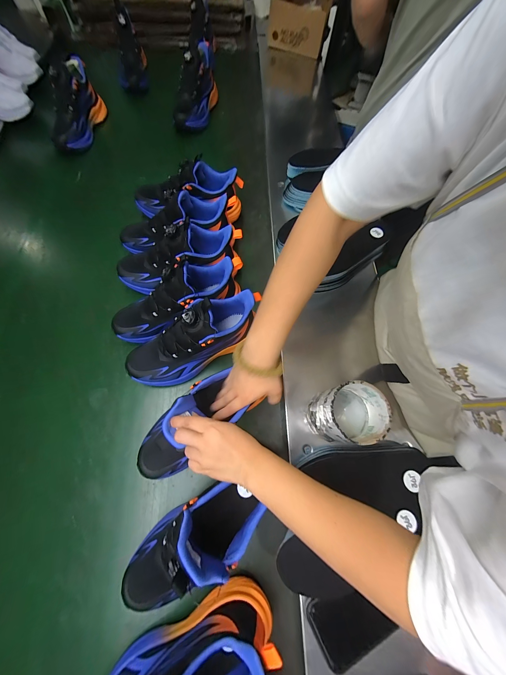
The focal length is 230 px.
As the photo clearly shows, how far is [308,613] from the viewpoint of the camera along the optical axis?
0.32 metres

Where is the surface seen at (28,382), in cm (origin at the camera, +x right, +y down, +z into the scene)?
(-45.6, 9.2, 47.6)

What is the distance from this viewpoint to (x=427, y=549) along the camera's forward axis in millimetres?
185

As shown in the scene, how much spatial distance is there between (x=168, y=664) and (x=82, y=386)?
16.18 inches

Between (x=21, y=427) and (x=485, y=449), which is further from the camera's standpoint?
(x=21, y=427)

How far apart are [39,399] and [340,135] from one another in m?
1.50

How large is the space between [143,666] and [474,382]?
50.0 centimetres

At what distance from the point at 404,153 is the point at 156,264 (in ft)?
1.41

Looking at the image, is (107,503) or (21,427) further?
(21,427)

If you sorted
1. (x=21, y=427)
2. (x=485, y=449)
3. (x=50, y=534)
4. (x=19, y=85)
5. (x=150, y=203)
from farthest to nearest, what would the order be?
(x=19, y=85) > (x=150, y=203) > (x=21, y=427) > (x=50, y=534) > (x=485, y=449)

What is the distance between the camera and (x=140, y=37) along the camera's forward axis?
0.90m

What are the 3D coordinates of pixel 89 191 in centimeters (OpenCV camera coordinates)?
(-58.2, -52.1, 83.6)

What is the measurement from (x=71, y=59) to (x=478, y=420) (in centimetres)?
115.7

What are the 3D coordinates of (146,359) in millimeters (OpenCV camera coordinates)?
(-188, 39, 415)

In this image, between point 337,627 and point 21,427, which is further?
point 21,427

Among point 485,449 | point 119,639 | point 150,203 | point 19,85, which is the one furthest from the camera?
point 19,85

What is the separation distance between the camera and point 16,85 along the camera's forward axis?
2.183 feet

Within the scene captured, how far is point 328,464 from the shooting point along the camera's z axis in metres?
0.35

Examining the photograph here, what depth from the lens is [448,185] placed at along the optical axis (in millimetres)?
199

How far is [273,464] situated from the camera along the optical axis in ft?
0.87

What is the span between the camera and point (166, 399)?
44.8 cm

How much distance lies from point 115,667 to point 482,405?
1.770ft

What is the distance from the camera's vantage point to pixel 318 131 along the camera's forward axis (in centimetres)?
112.3
